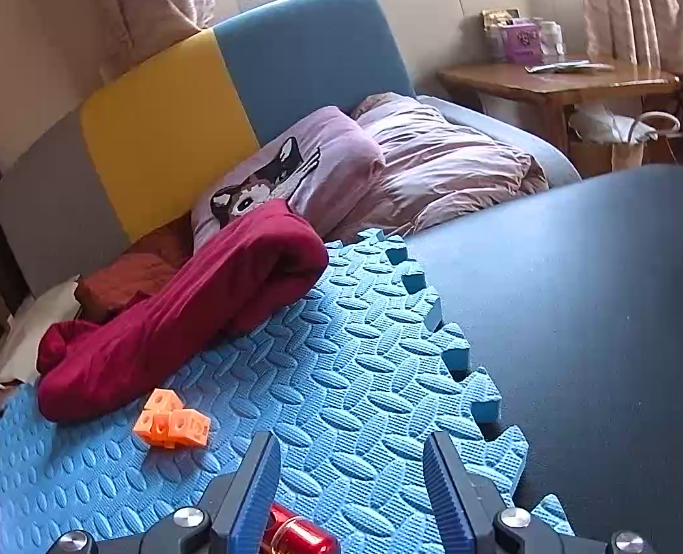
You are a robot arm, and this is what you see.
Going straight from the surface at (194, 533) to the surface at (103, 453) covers 279 mm.
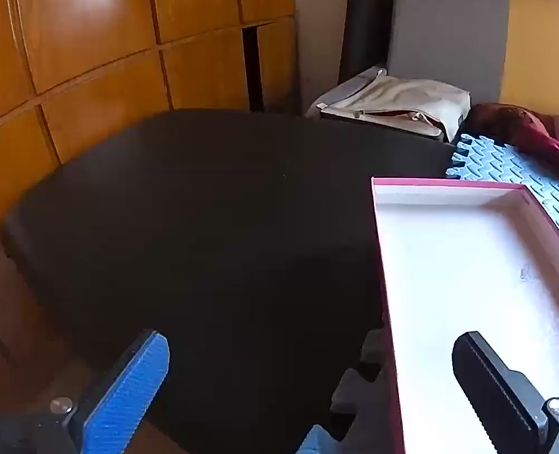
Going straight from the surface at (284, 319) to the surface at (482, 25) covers 1046 mm.
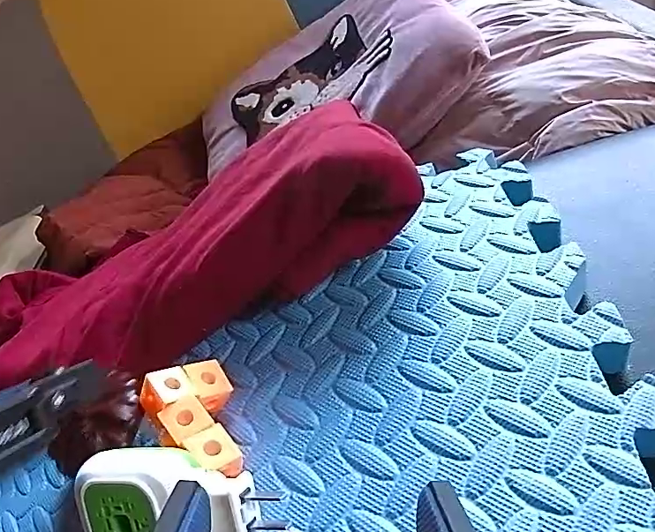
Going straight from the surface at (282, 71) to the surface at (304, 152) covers 475 mm.
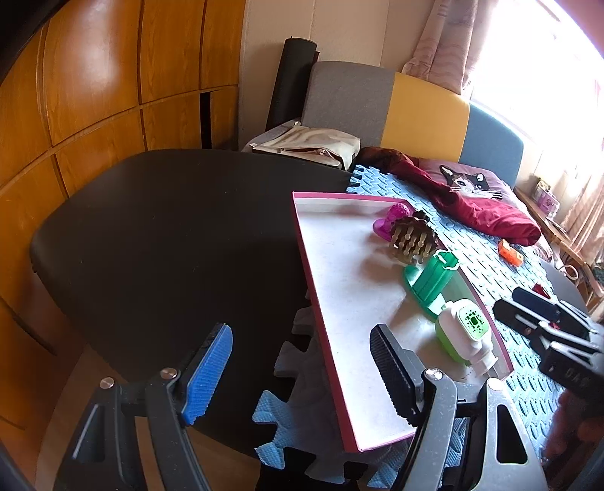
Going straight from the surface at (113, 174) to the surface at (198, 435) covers 701 mm.
